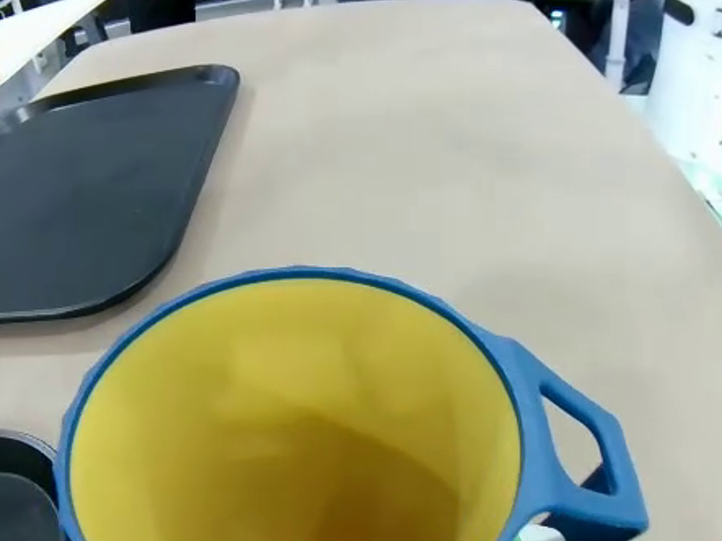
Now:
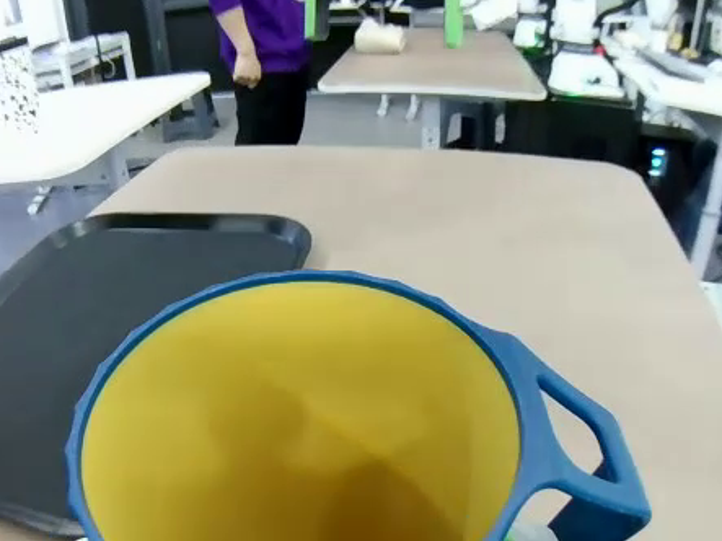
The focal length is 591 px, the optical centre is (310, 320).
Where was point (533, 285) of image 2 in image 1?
[446, 82]
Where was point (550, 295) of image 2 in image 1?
[462, 87]
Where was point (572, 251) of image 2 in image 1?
[477, 57]
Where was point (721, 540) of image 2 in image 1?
[654, 233]
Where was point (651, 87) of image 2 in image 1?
out of view
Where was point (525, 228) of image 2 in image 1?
[432, 46]
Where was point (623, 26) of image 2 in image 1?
out of view
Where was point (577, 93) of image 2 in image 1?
out of view
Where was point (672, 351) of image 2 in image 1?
[579, 114]
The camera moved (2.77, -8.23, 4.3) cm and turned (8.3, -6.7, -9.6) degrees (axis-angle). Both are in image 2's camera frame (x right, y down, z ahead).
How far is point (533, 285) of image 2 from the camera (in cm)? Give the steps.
Match in image 1: (446, 82)
Lens distortion: too large to triangulate
Depth ≈ 42.8 cm
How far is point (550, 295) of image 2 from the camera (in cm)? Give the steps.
Match in image 1: (462, 87)
Lens distortion: too large to triangulate
Depth ≈ 41.6 cm
